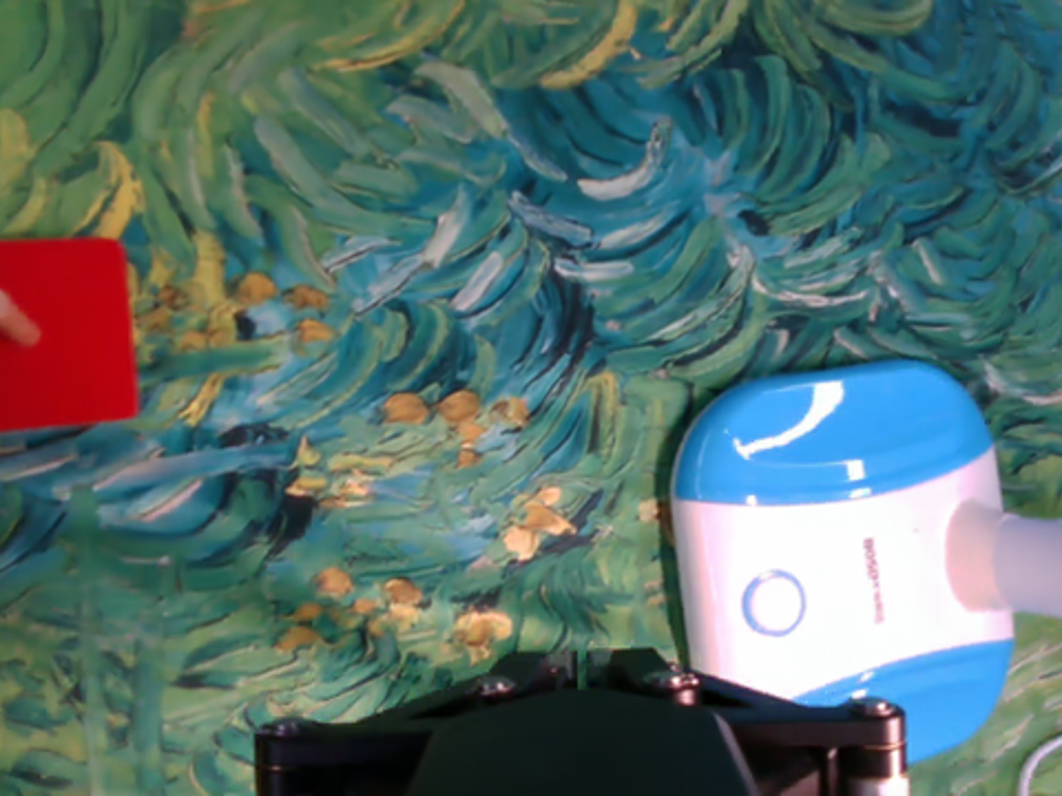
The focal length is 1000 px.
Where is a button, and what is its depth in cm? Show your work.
Position in the image: (771, 593)
Opposite edges: (774, 571), (774, 635)
Size in the image = 635 - 571 = 64 px
Actual size ≈ 2.5 cm
Distance = focal length · actual size / size in the image = 1000 · 2.5 / 64 = 39.1 cm
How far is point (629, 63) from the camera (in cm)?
41.0
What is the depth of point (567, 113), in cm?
39.9
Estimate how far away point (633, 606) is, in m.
0.407
